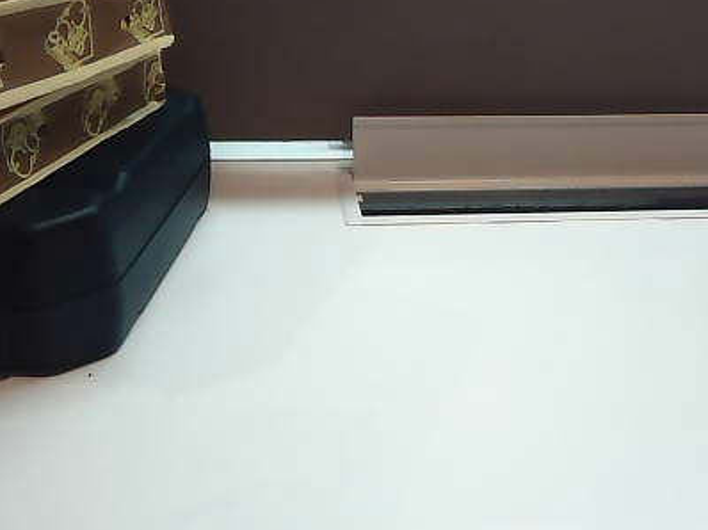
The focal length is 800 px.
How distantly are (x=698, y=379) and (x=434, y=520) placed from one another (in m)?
0.190

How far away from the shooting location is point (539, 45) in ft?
2.388

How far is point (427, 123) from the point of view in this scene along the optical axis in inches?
28.04

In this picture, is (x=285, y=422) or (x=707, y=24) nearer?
(x=285, y=422)

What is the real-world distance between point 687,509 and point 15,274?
339 mm

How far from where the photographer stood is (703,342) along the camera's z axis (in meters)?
0.480

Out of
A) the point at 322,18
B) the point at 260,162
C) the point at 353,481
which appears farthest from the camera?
the point at 260,162

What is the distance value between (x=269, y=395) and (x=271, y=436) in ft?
0.115

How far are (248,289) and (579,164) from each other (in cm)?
35.8

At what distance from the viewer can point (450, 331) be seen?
0.489m

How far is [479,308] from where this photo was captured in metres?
0.515

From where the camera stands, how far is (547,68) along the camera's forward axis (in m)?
0.739

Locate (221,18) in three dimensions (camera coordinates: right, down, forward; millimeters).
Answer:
(-115, -214, 710)

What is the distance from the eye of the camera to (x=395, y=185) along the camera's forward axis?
0.713 metres

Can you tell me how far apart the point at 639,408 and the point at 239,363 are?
21.9cm

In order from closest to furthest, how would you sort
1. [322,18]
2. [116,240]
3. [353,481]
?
1. [353,481]
2. [116,240]
3. [322,18]

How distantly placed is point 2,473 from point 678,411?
0.332m

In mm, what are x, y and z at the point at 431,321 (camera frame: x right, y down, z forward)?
(48, 35, 501)

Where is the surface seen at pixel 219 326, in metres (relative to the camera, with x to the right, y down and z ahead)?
(-0.081, 0.037, 0.493)

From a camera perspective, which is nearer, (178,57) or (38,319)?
(38,319)

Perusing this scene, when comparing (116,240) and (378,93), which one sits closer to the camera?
(116,240)

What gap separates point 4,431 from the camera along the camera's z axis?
40.2 centimetres

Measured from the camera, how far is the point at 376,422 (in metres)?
0.408
